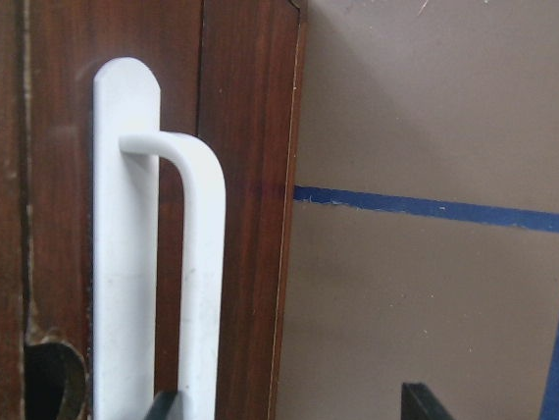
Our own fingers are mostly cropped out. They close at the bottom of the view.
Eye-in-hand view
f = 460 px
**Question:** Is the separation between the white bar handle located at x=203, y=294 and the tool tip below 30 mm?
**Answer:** no

